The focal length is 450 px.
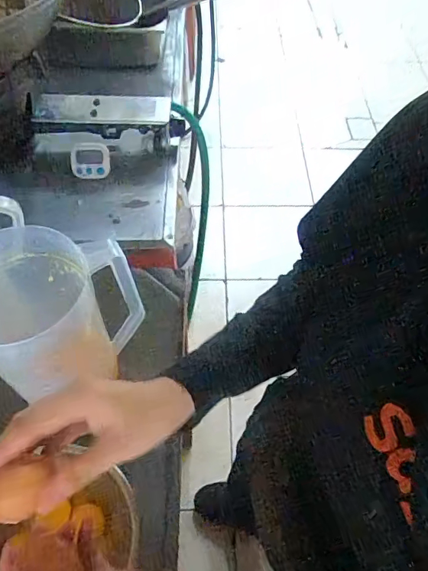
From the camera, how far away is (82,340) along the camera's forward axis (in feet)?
1.786

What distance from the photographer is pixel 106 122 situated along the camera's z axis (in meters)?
0.825

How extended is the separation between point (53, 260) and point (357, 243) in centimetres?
30.5

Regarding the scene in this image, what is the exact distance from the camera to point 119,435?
33.4 centimetres

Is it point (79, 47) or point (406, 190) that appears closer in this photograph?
point (406, 190)

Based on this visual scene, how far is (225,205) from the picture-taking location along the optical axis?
192.3cm

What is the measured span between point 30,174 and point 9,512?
73.2cm

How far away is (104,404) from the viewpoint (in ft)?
1.088

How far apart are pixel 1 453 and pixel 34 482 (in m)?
0.030

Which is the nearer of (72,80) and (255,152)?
(72,80)

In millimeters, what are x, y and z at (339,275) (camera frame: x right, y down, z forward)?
(110, -8, 394)

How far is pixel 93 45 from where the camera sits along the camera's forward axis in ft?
3.071

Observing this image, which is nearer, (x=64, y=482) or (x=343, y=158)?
(x=64, y=482)

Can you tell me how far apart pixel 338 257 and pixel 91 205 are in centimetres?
49.8

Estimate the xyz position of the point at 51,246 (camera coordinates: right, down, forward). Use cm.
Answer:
(-16.6, -3.9, 45.9)

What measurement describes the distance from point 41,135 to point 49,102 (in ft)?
0.199

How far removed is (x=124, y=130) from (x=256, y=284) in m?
0.938

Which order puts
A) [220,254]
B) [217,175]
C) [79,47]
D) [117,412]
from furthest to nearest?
[217,175]
[220,254]
[79,47]
[117,412]

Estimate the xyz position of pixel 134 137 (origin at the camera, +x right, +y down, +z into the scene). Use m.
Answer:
(-0.149, -0.279, 0.848)

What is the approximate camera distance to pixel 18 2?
967 mm

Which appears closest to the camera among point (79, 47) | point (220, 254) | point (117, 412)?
point (117, 412)

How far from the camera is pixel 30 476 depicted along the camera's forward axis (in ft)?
0.996

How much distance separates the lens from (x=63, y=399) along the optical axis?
0.323m
